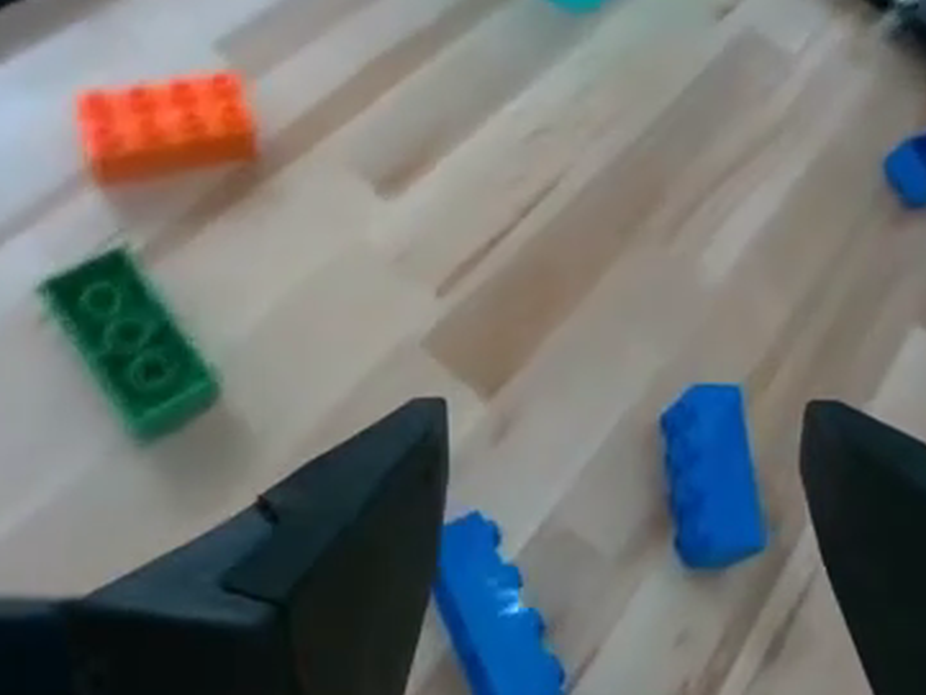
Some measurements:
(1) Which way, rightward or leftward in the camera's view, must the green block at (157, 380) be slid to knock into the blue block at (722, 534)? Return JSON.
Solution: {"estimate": "rightward"}
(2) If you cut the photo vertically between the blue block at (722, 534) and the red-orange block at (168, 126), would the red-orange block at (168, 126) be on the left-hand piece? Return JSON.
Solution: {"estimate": "yes"}
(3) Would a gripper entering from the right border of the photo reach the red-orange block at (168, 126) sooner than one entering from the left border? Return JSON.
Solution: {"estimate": "no"}
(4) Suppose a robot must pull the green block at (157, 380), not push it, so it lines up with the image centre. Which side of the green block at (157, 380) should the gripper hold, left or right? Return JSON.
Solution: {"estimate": "right"}
